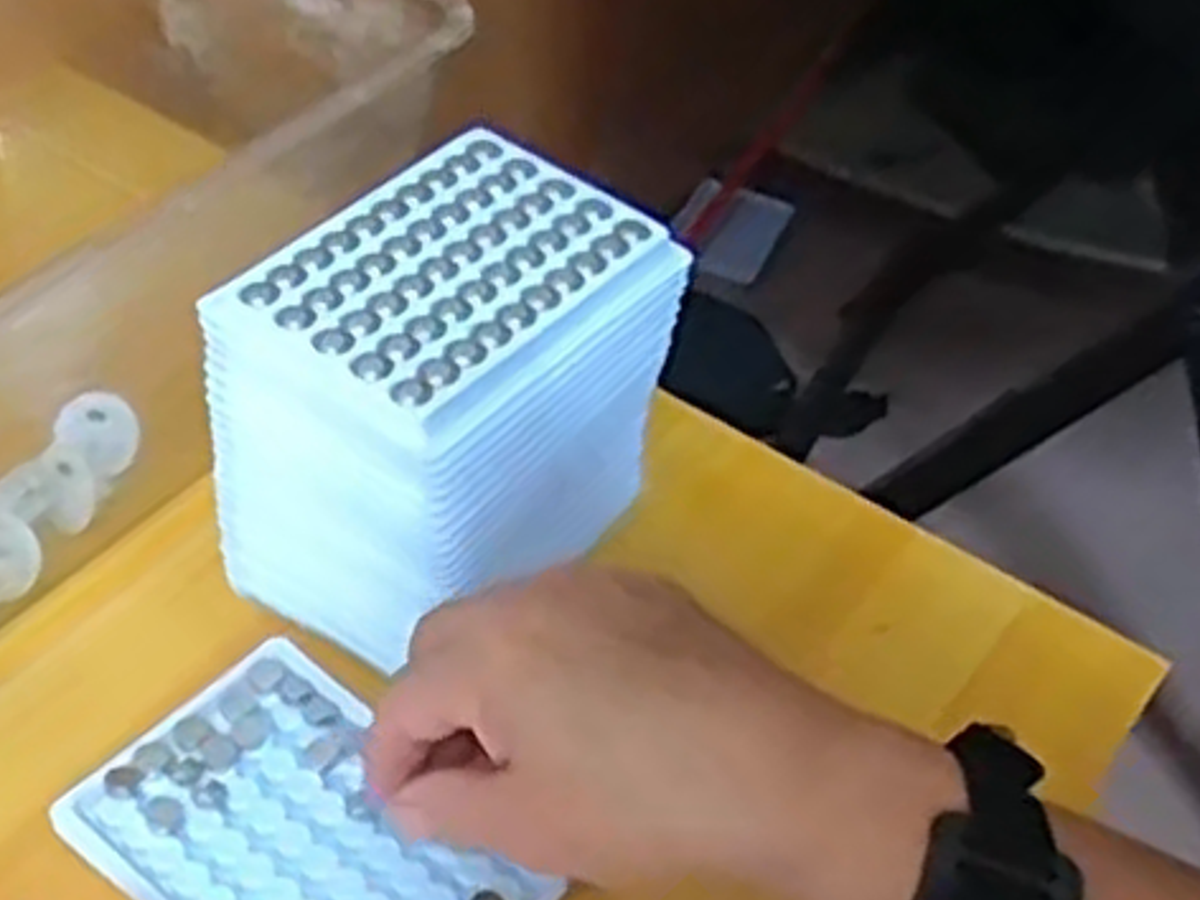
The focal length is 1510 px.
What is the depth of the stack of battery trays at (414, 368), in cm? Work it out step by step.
Endpoints: (222, 556), (692, 252)
Actual size ~ 18.5 cm
Apparent size = sqrt((692 - 222)**2 + (556 - 252)**2) = 560 px
Depth = focal length * actual size / apparent size = 1510 * 18.5 / 560 = 49.9 cm
